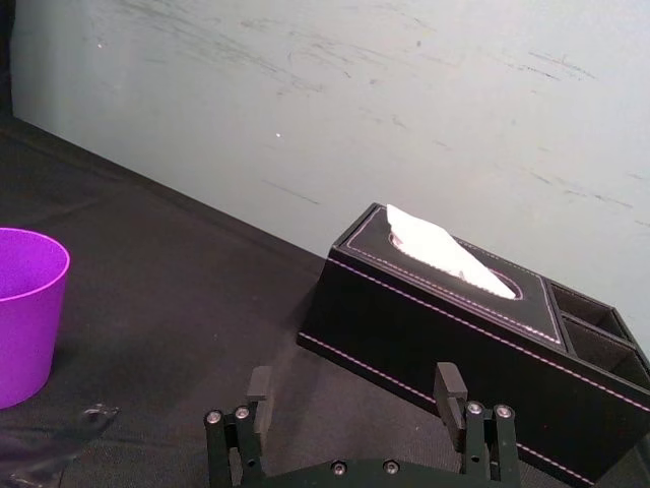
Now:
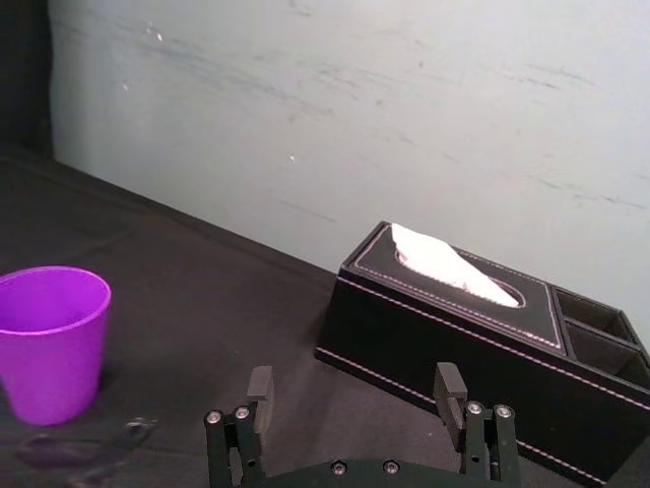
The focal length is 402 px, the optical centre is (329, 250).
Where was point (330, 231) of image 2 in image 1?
[314, 214]
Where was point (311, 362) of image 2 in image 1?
[293, 348]
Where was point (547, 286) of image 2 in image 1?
[542, 279]
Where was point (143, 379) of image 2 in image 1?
[107, 361]
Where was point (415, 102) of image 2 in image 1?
[411, 83]
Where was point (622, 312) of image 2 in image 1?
[614, 309]
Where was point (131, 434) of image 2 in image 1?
[89, 423]
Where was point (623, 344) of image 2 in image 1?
[618, 341]
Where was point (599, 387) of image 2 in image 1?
[598, 386]
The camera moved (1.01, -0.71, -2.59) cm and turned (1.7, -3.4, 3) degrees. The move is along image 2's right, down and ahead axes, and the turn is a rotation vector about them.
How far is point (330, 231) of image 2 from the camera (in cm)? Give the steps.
Match in image 1: (314, 214)
Lens distortion: small
With the camera's turn undone = (314, 214) rotated by (-1.7, 3.4, -3) degrees = (336, 226)
Parallax in x = 336 - 330 = 6 px, too small to triangulate
Depth by eye ~ 75.8 cm
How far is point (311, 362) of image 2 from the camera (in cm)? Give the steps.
Match in image 1: (293, 348)
Lens distortion: small
With the camera's turn undone = (293, 348) rotated by (-1.7, 3.4, -3) degrees = (322, 362)
Parallax in x = 322 - 311 = 11 px
Pixels from centre = 322 - 329 = -7 px
Depth = (focal length * move right - pixels from centre * move ahead) / parallax = (402 * 1.01 - (-7) * (-2.59)) / 11 = (406.02 - 18.13) / 11 = 387.89 / 11 = 35.3 cm
